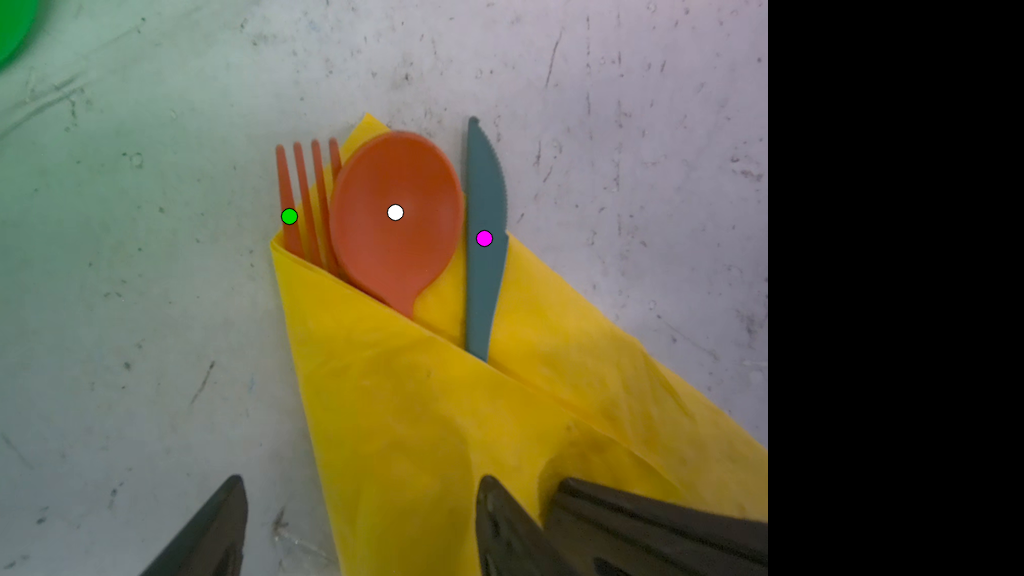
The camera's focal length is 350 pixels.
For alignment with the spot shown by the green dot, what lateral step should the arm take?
0.9 inches to the left
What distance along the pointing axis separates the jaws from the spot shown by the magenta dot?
1.9 inches
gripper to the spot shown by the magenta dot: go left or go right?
Right
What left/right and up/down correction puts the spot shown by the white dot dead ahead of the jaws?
0.4 inches to the right, then 2.5 inches up
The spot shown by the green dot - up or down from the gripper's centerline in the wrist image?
Up
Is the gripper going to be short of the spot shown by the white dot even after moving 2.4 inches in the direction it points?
No
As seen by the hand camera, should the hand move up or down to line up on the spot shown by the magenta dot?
Up
